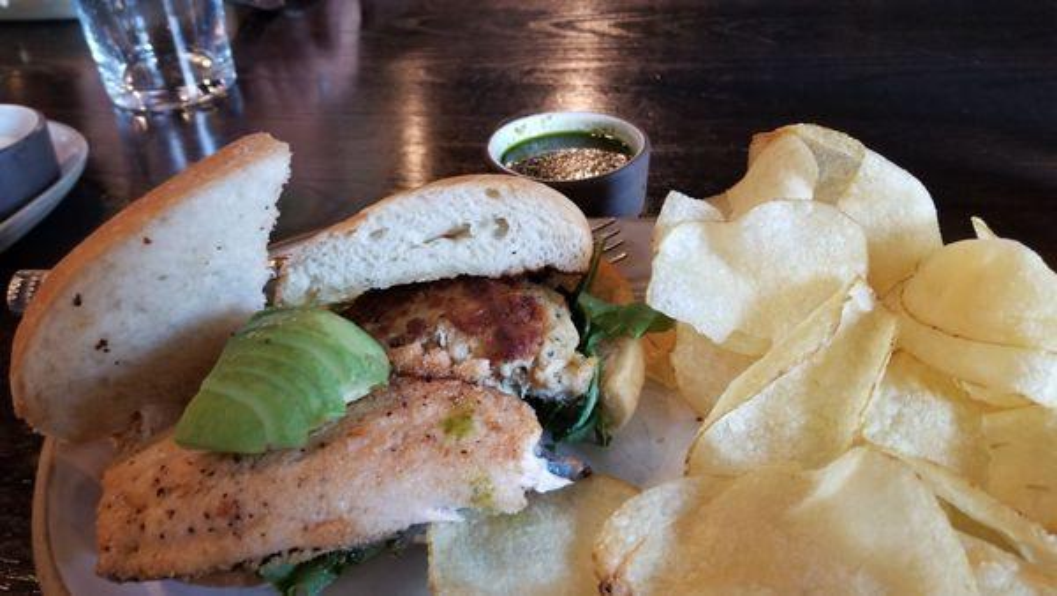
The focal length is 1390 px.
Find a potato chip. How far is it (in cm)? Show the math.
Location: (756, 268)
Edges: (647, 297), (864, 242)
Size in the image = √((864 - 647)² + (297 - 242)²) = 224 px
True size ≈ 6.2 cm
Distance from the camera = focal length × true size / size in the image = 1390 × 6.2 / 224 = 38.5 cm
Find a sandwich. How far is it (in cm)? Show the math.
Location: (323, 367)
Edges: (16, 404), (661, 325)
Size in the image = √((661 - 16)² + (404 - 325)²) = 650 px
True size ≈ 17.5 cm
Distance from the camera = focal length × true size / size in the image = 1390 × 17.5 / 650 = 37.4 cm
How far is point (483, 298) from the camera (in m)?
0.398
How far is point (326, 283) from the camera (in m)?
0.394
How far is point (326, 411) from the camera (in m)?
0.347
